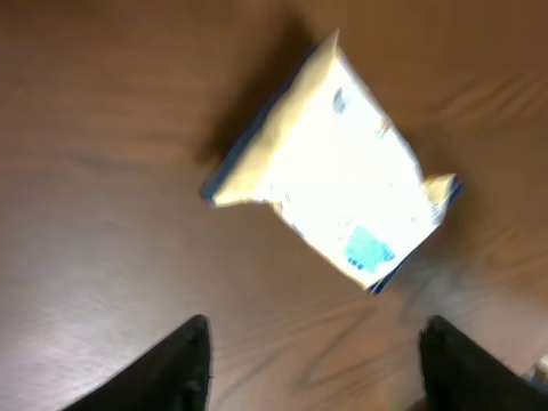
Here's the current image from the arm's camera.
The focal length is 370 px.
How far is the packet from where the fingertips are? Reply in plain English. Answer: Measured from the fingertips, the packet is 16.5 cm away.
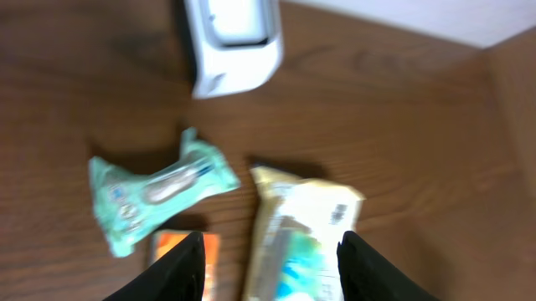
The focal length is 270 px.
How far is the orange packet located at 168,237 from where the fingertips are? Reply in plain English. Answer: Measured from the fingertips, the orange packet located at 168,237 is 15.5 cm away.
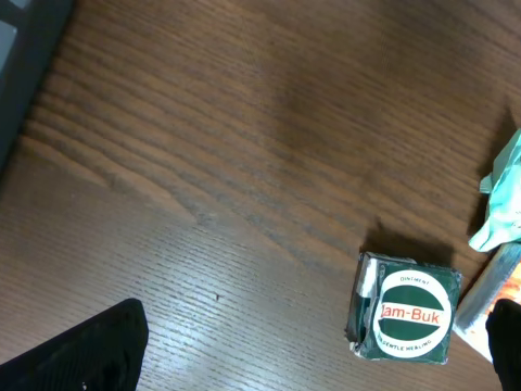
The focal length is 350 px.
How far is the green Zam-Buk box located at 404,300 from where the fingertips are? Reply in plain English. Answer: Measured from the fingertips, the green Zam-Buk box is 13.7 cm away.
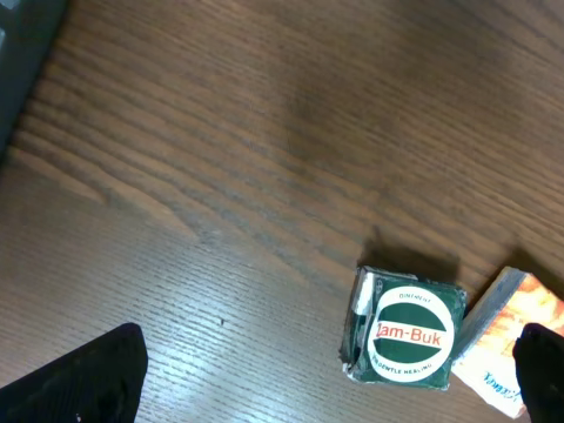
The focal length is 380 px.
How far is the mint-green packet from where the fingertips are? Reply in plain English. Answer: Measured from the fingertips, the mint-green packet is 13.2 cm away.
